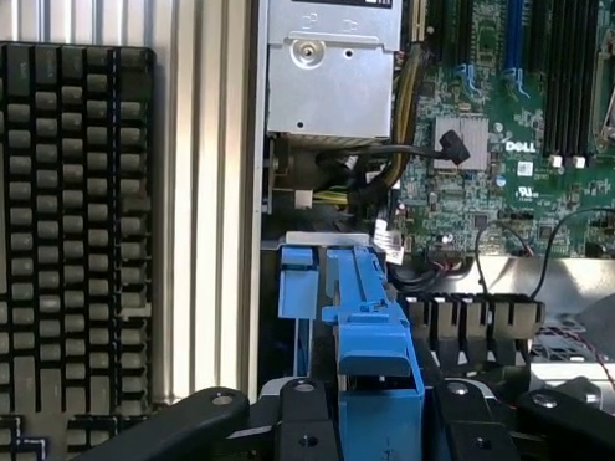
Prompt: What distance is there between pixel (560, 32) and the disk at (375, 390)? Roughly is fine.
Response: 39 cm

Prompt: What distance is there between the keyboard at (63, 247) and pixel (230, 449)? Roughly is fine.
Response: 33 cm

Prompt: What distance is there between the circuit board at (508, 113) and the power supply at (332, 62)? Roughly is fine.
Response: 22 cm

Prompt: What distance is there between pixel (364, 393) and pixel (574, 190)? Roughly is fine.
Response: 37 cm

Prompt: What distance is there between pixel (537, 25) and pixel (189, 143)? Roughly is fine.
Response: 30 cm

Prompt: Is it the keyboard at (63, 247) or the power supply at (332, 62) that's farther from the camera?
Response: the keyboard

